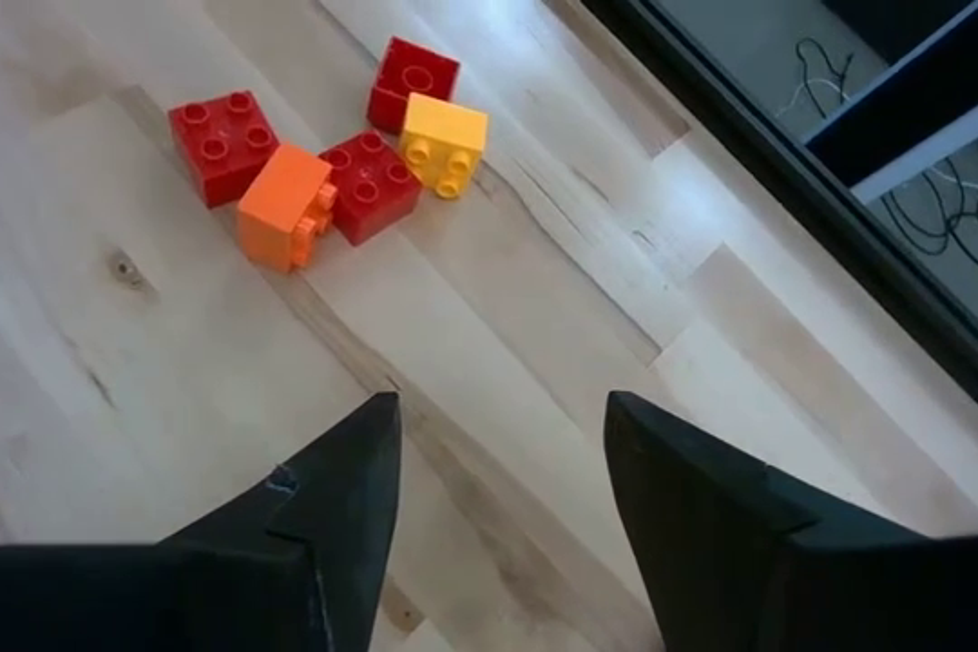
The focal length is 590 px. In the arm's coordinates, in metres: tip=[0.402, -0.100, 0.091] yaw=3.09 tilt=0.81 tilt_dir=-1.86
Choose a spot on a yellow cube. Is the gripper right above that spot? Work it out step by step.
Yellow cube: at (446, 127)
Spot straight below the gripper: (417, 495)
Gap right in the image ≈ 0.000 m
Gap up in the image ≈ 0.133 m
Image right, in the arm's axes = (cos(yaw), sin(yaw)) = (cos(3.09), sin(3.09)) = (-0.999, 0.052)
Image up, in the arm's axes = (-sin(yaw), cos(yaw)) = (-0.052, -0.999)
Move = gap right · image right + gap up · image up = 0.000 · (-0.999, 0.052) + 0.133 · (-0.052, -0.999) = (-0.007, -0.133) m
New position = tip + move = (0.402, -0.100) + (-0.007, -0.133) = (0.395, -0.233) m
Distance to move = √((-0.007)² + (-0.133)²) = 0.133 m
Lined up (within 0.02 m)? 0.133 ≥ 0.02, so no
